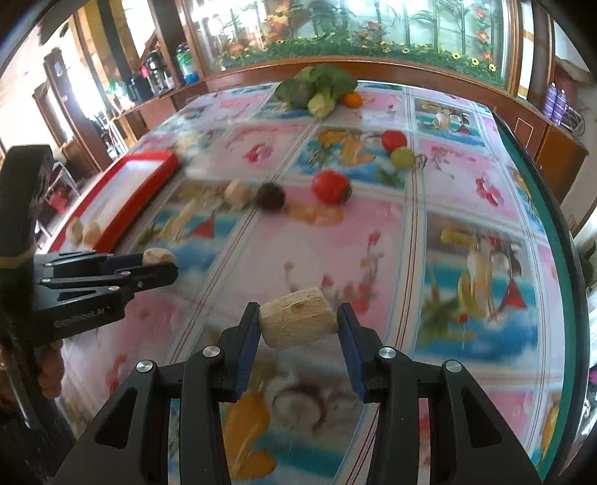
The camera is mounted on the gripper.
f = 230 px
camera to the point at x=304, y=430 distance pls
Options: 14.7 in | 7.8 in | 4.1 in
4.1 in
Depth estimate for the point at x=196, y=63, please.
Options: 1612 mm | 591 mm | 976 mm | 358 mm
976 mm
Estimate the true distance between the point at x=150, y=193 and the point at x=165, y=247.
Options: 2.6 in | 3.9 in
3.9 in
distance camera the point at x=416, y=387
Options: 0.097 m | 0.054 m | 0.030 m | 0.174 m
0.054 m
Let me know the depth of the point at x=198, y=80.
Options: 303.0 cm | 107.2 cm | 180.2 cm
107.2 cm
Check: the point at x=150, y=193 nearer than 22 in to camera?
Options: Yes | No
Yes
